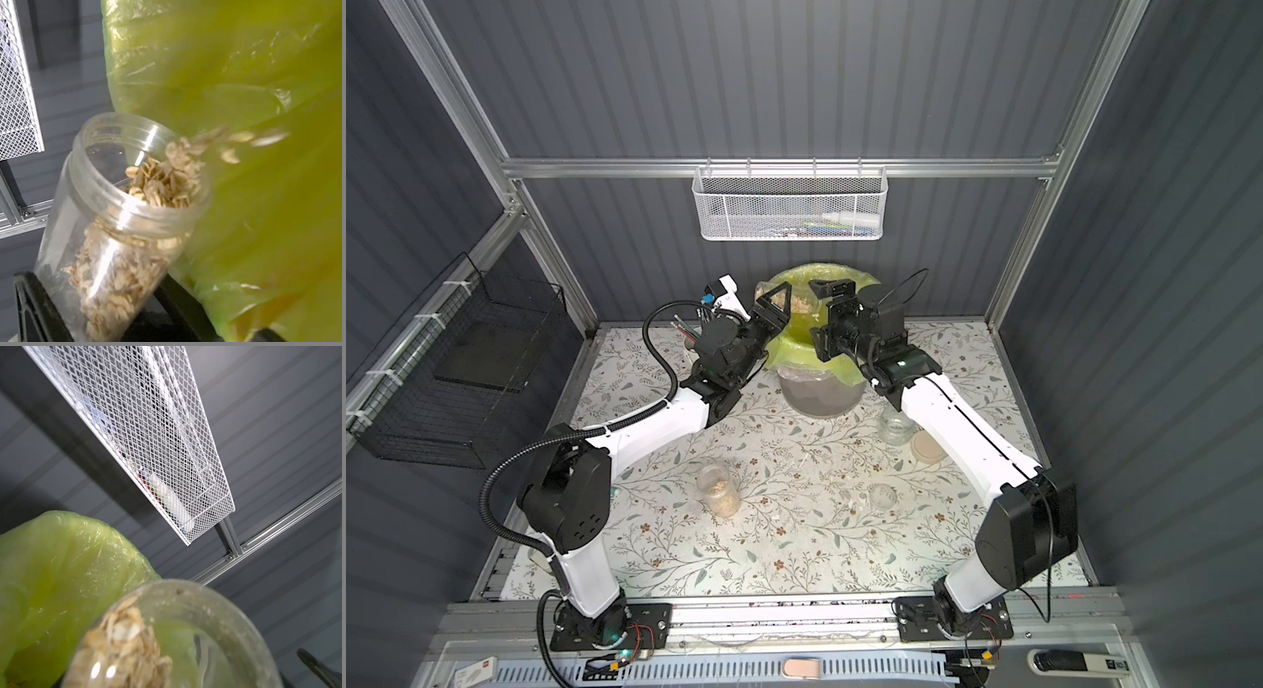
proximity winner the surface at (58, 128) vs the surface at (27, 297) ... The surface at (27, 297).
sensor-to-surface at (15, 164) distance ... 56.3 centimetres.
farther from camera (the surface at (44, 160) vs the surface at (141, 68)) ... The surface at (44, 160).
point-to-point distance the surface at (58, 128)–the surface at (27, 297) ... 45.1 centimetres.
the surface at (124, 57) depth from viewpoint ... 20.8 centimetres.
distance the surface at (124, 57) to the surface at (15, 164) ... 44.8 centimetres.
